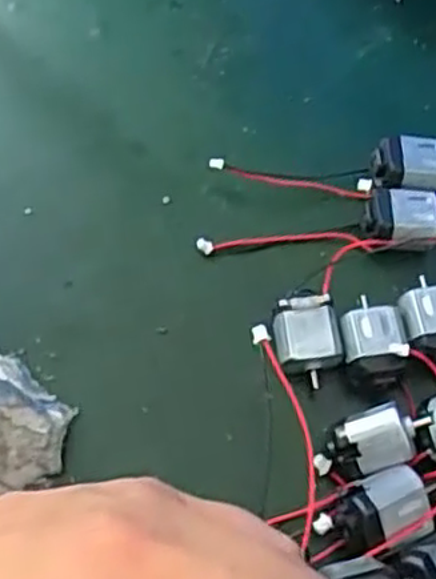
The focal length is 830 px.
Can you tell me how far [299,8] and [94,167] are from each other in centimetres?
10.4

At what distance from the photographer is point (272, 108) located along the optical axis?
300mm

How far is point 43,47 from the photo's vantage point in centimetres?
31.5

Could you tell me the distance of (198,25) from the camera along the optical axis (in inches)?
12.41

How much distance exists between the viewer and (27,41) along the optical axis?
12.50 inches

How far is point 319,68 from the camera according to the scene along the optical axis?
0.306 metres

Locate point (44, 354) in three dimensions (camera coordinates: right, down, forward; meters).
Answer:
(-0.054, 0.020, 0.268)

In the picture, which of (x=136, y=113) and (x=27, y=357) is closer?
(x=27, y=357)

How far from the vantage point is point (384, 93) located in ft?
0.981

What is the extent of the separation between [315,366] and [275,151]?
0.268ft

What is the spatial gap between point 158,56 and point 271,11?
49mm

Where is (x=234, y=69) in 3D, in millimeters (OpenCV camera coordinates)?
(6, -83, 308)

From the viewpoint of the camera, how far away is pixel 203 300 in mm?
274

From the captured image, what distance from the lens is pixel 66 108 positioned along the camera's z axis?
30.4 cm

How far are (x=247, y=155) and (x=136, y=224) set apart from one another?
46 millimetres

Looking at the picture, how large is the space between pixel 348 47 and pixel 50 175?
12.2 cm

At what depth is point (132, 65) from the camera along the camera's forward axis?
31.1cm

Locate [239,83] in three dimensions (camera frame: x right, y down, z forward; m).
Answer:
(0.008, -0.077, 0.305)

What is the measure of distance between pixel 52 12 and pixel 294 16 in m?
0.095
